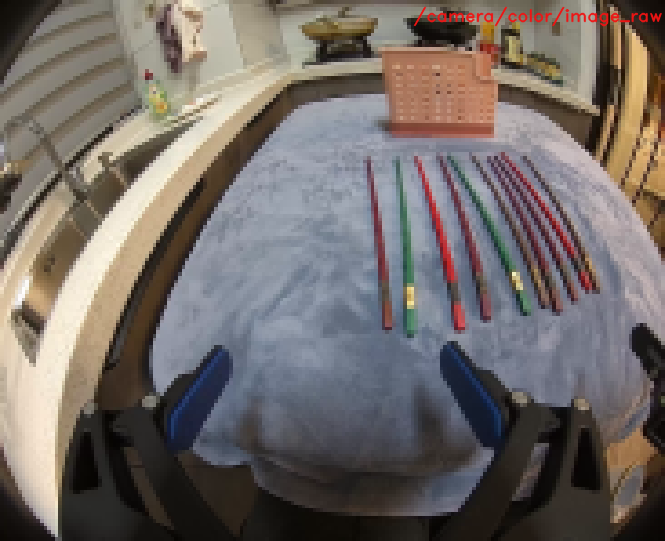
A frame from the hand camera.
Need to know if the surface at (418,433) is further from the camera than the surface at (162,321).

No.

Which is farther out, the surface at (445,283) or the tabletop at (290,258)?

tabletop at (290,258)

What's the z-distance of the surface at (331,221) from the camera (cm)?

25.4

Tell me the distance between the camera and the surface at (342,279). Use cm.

21.0

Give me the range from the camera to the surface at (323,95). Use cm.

73.2

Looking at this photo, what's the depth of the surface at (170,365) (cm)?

18.7

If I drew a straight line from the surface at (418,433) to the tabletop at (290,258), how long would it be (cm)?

18.0

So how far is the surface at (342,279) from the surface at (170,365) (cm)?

17.7

